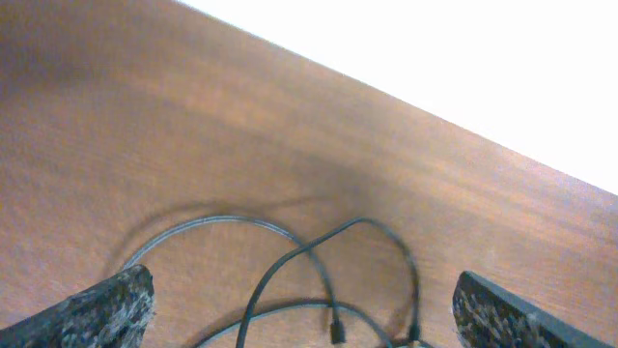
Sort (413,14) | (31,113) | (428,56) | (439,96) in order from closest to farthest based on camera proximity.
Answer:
(31,113), (413,14), (428,56), (439,96)

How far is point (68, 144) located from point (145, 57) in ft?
0.421

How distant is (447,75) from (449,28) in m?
0.075

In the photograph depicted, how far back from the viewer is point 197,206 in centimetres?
32.1

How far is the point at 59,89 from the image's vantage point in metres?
0.315

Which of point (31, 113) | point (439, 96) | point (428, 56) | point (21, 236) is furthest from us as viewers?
point (439, 96)

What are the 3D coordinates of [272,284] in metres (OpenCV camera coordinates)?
(-0.038, 0.112, 0.319)

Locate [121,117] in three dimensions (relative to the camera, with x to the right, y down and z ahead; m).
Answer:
(-0.198, -0.060, 0.326)

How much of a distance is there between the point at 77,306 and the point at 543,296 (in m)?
0.542

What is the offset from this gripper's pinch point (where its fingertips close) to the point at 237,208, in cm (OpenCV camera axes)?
(-7.7, 0.2, 23.9)

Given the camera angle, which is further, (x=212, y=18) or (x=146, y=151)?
(x=212, y=18)

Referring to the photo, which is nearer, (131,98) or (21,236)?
(21,236)

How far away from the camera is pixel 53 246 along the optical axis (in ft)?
0.883

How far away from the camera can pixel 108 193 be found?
29.8cm

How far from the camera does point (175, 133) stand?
1.114 feet

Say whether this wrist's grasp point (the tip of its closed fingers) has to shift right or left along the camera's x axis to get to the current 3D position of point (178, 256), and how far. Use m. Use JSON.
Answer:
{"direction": "left", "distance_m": 0.125}

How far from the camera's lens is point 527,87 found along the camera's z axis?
1.353 feet

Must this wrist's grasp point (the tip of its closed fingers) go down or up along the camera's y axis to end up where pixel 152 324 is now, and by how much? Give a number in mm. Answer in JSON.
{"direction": "down", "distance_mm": 97}

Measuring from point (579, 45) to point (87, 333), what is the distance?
48.4 cm

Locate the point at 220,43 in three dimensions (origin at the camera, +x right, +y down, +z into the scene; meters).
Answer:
(-0.114, -0.169, 0.399)

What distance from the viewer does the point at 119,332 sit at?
7.9 centimetres

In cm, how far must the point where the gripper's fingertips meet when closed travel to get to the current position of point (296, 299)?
24.6

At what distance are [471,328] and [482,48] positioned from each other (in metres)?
0.387

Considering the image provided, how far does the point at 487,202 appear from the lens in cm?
45.8

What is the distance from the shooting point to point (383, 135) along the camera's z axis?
43.6 cm

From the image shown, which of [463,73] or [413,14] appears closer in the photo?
[413,14]

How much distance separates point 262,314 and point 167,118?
0.753ft
